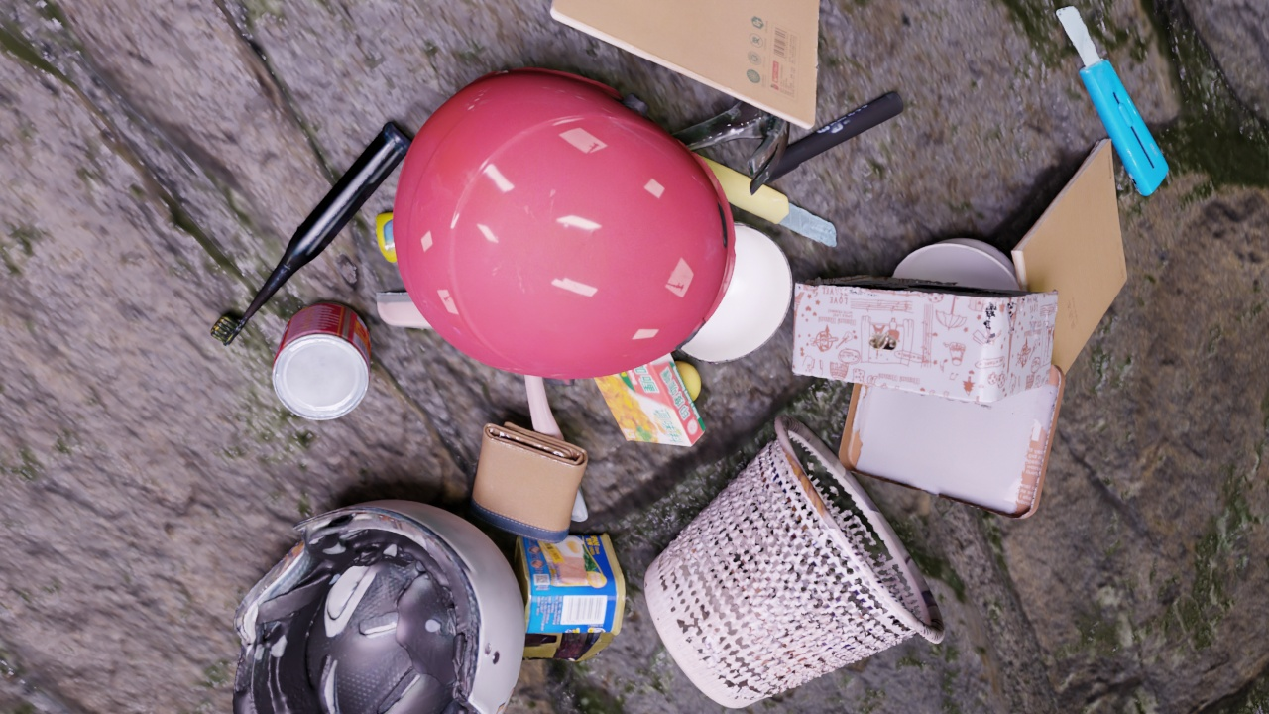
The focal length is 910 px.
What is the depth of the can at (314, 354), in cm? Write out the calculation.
Opposite edges: (320, 302), (320, 420)
Physical size ≈ 8.9 cm
Apparent size = 420 - 302 = 118 px
Depth = focal length · physical size / apparent size = 910 · 8.9 / 118 = 68.6 cm
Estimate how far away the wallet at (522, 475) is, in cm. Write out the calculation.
Opposite edges: (476, 469), (576, 497)
Physical size ≈ 8.7 cm
Apparent size = √((576 - 476)² + (497 - 469)²) = 104 px
Depth = focal length · physical size / apparent size = 910 · 8.7 / 104 = 76.1 cm
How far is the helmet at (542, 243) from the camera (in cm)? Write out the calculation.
Opposite edges: (391, 230), (735, 230)
Physical size ≈ 22.3 cm
Apparent size = 735 - 391 = 344 px
Depth = focal length · physical size / apparent size = 910 · 22.3 / 344 = 59.0 cm
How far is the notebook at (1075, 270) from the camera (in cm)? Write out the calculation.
Opposite edges: (1108, 139), (1062, 372)
Physical size ≈ 21.1 cm
Apparent size = √((1108 - 1062)² + (372 - 139)²) = 237 px
Depth = focal length · physical size / apparent size = 910 · 21.1 / 237 = 81.0 cm
